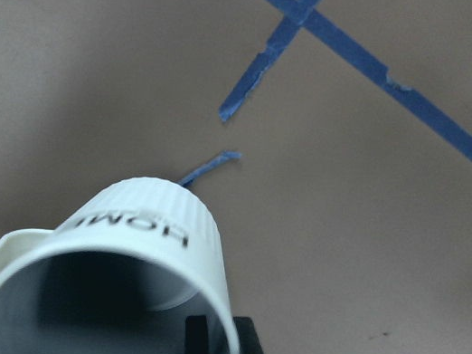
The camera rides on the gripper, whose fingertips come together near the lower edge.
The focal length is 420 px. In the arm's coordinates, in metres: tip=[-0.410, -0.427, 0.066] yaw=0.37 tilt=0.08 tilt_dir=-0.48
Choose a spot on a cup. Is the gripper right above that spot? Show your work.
Cup: pixel (77, 303)
Spot straight below the gripper: (207, 303)
Offset right in the image ≈ -0.061 m
Offset up in the image ≈ 0.001 m
Image right, in the arm's axes = (cos(yaw), sin(yaw)) = (cos(0.37), sin(0.37)) = (0.932, 0.362)
Image up, in the arm's axes = (-sin(yaw), cos(yaw)) = (-0.362, 0.932)
Move = offset right · image right + offset up · image up = -0.061 · (0.932, 0.362) + 0.001 · (-0.362, 0.932) = (-0.057, -0.021) m
Target = tip + move = (-0.410, -0.427) + (-0.057, -0.021) = (-0.467, -0.448) m
Length of the move = √((-0.057)² + (-0.021)²) = 0.061 m
Lined up (within 0.02 m)? 0.061 ≥ 0.02, so no
